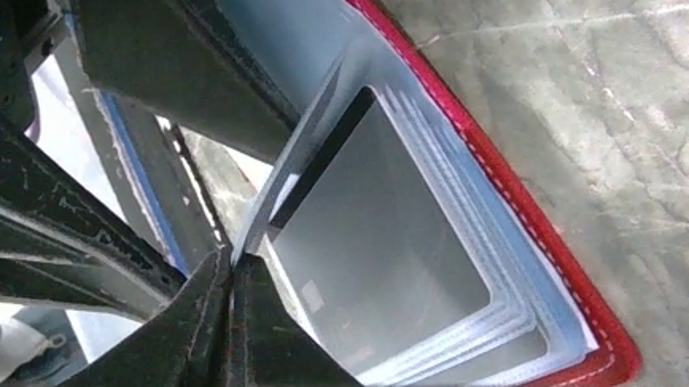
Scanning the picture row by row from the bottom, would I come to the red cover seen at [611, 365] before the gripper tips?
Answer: Yes.
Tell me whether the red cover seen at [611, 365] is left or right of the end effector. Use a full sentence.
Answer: Horizontally, the red cover seen at [611, 365] is offset from the gripper to the right.
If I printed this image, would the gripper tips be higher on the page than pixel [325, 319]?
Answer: Yes.
